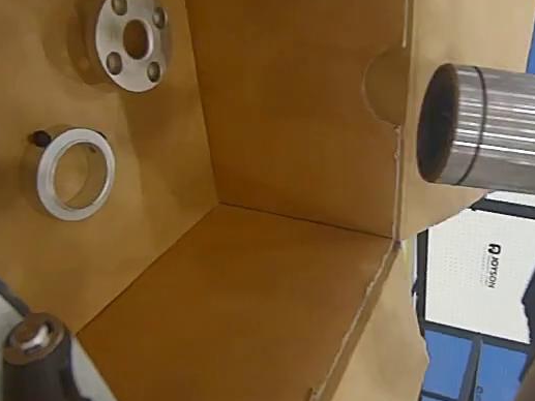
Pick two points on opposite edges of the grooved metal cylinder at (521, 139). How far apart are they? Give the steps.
Physical size ≈ 4.9 cm
Edge pixels: (517, 193), (528, 74)
Size in pixels = √((528 - 517)² + (193 - 74)²) = 120 px
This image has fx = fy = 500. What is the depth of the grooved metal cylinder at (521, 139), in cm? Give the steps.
Distance = focal length · physical size / size in pixels = 500 · 4.9 / 120 = 20.4 cm
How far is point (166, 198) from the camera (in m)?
0.34
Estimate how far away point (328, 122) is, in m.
0.33
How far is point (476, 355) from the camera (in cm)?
158.1
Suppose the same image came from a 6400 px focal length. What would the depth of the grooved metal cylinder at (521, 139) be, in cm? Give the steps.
Distance = focal length · physical size / size in pixels = 6400 · 4.9 / 120 = 261.3 cm
